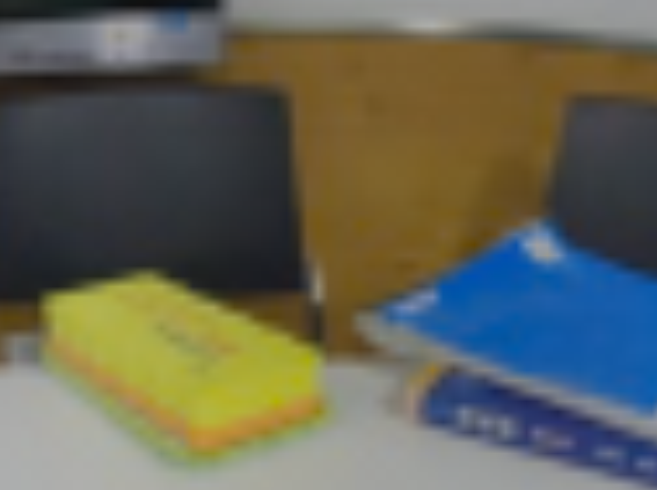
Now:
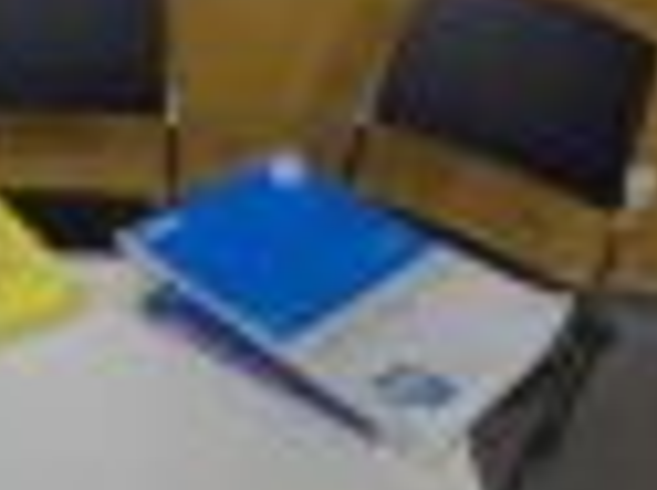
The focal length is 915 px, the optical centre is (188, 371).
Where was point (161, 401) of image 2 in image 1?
out of view
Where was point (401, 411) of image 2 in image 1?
out of view
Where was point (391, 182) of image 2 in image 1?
hidden
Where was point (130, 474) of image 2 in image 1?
out of view
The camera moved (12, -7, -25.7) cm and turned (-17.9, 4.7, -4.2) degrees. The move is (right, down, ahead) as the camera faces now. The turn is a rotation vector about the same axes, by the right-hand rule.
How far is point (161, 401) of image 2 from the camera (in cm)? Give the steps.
Match in image 1: out of view, so can't triangulate
Estimated depth ≈ 64.1 cm
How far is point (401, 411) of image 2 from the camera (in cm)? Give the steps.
Match in image 1: out of view, so can't triangulate
Estimated depth ≈ 60.4 cm
